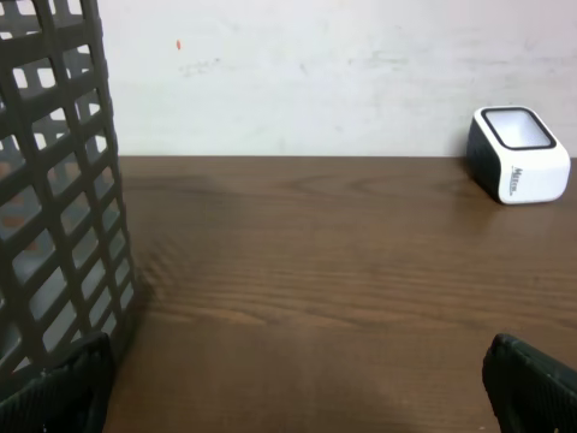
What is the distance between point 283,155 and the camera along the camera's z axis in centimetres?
61.1

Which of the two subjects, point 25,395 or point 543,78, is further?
point 543,78

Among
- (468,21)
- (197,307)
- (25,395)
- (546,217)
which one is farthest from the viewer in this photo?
(468,21)

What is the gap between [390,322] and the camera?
1.041 ft

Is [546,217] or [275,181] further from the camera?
[275,181]

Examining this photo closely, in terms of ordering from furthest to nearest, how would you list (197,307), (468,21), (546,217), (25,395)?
(468,21)
(546,217)
(197,307)
(25,395)

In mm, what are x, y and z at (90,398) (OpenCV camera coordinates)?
(-44, 41, 87)

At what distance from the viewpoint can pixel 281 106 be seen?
579mm

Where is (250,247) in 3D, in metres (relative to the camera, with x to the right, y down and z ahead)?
(-0.039, 0.032, 0.411)

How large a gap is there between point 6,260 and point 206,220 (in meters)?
0.294

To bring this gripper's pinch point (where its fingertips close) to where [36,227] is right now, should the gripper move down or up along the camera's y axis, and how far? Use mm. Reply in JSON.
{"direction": "up", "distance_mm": 28}

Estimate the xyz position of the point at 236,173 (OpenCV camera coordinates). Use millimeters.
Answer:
(-75, -61, 564)

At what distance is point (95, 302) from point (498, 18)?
22.23 inches

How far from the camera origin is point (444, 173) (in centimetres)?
54.5

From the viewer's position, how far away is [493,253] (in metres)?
0.390

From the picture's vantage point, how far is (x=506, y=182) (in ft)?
1.517

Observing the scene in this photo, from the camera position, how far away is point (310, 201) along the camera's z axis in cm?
48.9

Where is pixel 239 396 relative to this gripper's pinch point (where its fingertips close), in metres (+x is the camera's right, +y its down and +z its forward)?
(-0.034, 0.089, 0.171)

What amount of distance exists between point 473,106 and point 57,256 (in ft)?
1.827

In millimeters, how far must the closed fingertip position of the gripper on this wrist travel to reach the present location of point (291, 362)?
206

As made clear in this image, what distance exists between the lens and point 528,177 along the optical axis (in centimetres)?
46.1

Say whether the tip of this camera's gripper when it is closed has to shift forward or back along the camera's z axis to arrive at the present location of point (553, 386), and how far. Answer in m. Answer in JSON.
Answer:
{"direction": "back", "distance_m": 0.025}

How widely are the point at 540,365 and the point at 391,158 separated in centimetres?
54.4

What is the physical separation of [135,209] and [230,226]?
131mm

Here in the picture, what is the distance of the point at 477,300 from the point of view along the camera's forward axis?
33.5cm

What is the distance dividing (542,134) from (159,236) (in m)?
0.476

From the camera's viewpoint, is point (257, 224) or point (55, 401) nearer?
point (55, 401)
